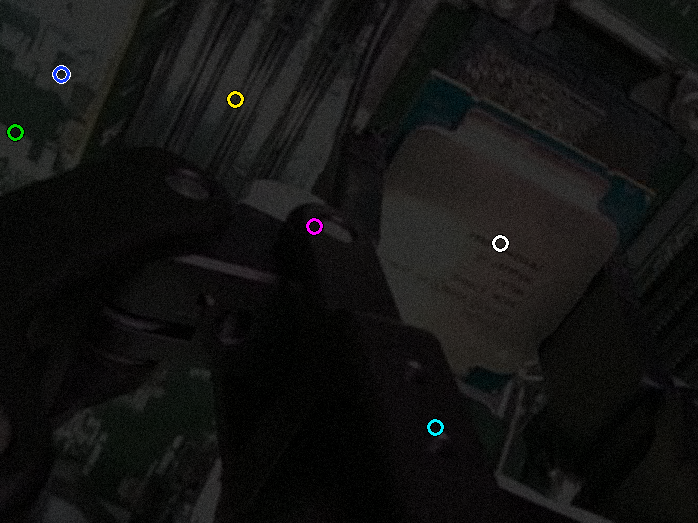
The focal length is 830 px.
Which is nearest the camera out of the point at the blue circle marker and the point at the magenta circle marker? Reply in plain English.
Of the point at the blue circle marker and the point at the magenta circle marker, the camera is closer to the point at the magenta circle marker.
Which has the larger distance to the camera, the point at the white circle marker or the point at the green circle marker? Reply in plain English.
Between the point at the white circle marker and the point at the green circle marker, the one lying at greater depth is the point at the green circle marker.
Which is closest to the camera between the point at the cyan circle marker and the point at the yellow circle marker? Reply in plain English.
Of the point at the cyan circle marker and the point at the yellow circle marker, the one in front from the camera's view is the point at the cyan circle marker.
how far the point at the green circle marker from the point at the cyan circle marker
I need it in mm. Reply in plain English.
Measured in 3D, the distance from the point at the green circle marker to the point at the cyan circle marker is 142 mm.
